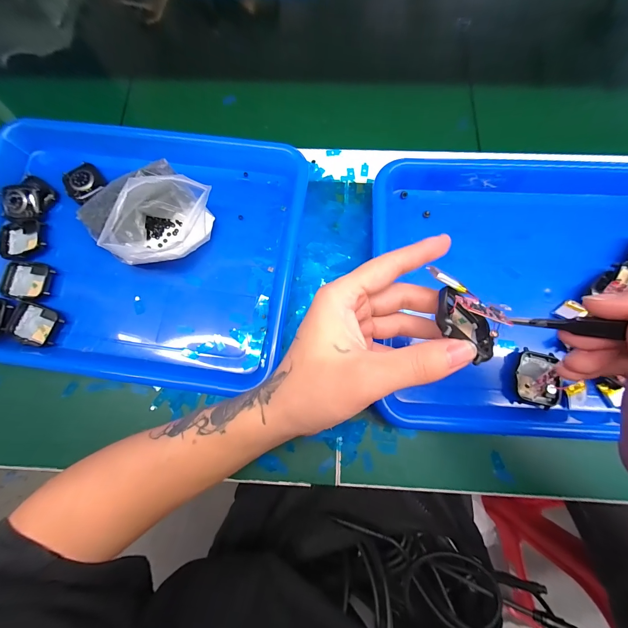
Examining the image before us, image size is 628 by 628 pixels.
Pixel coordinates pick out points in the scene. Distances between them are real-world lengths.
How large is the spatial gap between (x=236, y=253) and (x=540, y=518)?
0.957 metres

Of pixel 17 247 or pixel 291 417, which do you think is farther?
pixel 17 247

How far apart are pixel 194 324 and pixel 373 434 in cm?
19.9

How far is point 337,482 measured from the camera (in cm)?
25.9

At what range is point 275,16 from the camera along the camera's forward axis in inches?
36.70

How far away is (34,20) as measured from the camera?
583mm

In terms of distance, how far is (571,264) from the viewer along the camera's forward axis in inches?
11.29

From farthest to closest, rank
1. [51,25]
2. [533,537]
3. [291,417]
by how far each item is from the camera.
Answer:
[533,537]
[51,25]
[291,417]

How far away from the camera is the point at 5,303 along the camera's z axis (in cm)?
28.0

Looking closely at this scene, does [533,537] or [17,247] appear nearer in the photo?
[17,247]

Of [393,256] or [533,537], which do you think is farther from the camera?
[533,537]

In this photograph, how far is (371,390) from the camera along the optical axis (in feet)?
0.489

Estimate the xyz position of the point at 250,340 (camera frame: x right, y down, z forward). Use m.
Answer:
(-0.061, 0.026, 0.281)

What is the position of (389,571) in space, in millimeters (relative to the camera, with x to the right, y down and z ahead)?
(78, 264, 301)

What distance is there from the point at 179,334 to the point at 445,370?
243 millimetres

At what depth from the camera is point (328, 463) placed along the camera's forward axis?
261mm

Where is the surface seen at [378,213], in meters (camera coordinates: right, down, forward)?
(0.061, -0.094, 0.277)

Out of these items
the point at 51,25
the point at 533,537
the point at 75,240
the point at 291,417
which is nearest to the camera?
the point at 291,417

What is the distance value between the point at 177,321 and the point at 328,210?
192 millimetres

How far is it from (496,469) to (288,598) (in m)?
0.224

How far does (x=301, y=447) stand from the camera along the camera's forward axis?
26.5 centimetres

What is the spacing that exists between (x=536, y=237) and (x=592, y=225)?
2.69 inches

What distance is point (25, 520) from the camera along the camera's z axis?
200mm
